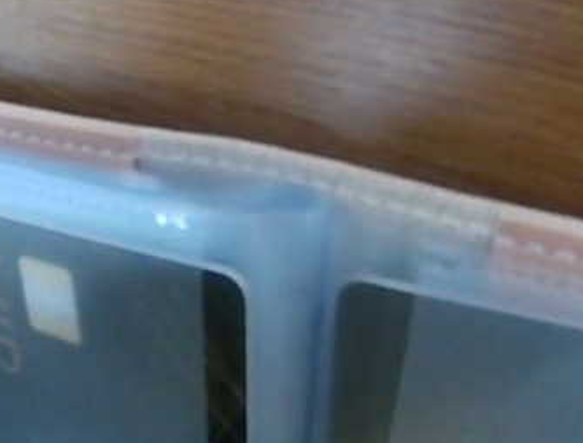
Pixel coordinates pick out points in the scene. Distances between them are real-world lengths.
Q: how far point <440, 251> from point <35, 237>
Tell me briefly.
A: About 4.8 cm apart.
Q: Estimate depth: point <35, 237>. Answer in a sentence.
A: Point <35, 237> sits about 8.6 cm away.
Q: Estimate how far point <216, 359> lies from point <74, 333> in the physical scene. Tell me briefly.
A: Estimated: 2.0 cm.
